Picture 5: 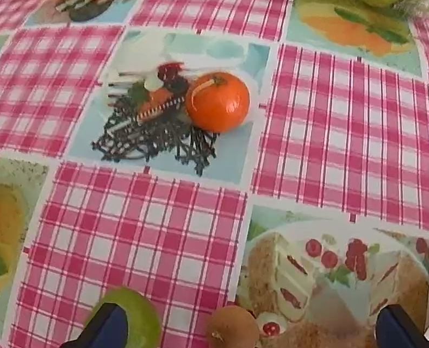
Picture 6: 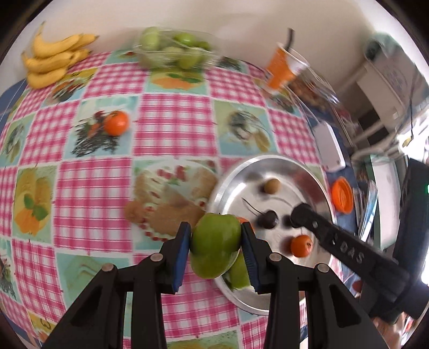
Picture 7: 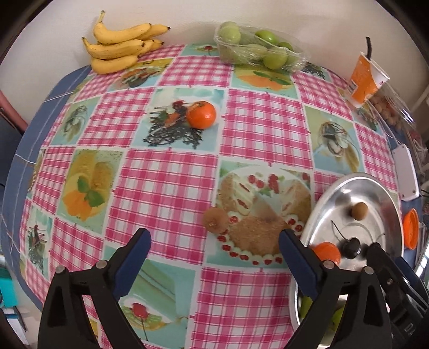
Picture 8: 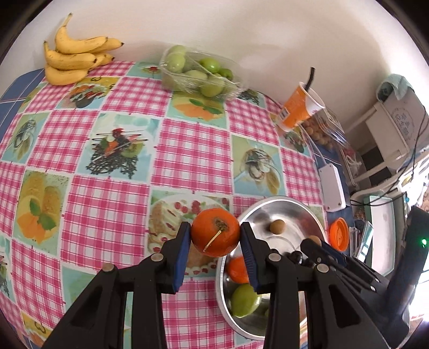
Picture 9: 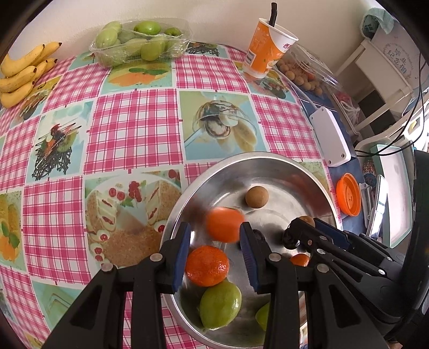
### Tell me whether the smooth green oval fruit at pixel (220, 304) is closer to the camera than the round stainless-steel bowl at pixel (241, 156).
yes

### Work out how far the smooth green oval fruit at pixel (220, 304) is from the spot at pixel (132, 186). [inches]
5.8

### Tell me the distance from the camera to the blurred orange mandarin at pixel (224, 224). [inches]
5.7

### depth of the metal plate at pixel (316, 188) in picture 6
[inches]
9.7

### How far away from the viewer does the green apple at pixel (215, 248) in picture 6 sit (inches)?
4.0

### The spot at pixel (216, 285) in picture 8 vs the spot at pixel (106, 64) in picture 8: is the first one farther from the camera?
no

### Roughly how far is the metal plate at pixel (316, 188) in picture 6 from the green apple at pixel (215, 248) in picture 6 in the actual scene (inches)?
9.1

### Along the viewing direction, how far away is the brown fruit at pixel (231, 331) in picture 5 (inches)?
5.4

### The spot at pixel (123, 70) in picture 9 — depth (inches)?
7.8

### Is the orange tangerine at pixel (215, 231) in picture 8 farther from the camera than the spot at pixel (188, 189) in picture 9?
no

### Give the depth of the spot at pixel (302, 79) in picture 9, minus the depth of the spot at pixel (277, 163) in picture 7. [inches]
4.7

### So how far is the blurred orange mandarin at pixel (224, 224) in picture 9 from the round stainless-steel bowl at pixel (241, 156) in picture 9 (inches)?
2.8

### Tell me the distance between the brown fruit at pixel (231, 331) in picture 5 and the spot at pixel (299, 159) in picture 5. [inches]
4.3

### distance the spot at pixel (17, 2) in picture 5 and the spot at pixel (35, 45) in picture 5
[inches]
4.6

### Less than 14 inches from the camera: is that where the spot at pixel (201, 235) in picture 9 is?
yes

